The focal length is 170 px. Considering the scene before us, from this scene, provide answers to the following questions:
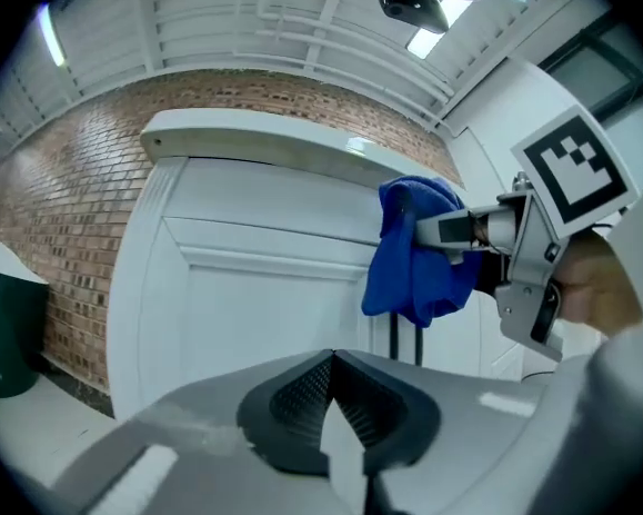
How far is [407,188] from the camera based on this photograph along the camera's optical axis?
12.9 centimetres

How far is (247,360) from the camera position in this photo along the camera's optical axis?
14.1cm

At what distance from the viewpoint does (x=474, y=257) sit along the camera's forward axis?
124 millimetres

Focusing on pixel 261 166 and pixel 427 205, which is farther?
pixel 261 166

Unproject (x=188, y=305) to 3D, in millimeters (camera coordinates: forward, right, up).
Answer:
(139, -133, -46)

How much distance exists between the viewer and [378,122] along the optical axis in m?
1.14

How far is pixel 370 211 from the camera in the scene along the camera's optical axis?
0.23 m

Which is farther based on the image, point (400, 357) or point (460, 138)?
point (460, 138)

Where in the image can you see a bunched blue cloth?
(415, 249)

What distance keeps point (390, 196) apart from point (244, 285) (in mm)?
165

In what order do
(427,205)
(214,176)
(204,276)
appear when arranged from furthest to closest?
(214,176)
(204,276)
(427,205)

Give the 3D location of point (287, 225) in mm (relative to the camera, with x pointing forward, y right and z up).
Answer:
(186, -39, 36)

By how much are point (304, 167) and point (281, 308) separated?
0.18m

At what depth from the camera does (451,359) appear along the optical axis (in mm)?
206

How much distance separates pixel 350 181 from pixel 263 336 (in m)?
0.23

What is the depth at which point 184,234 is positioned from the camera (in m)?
0.15

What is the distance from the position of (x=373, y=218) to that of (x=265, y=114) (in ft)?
0.64

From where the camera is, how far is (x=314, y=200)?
205mm
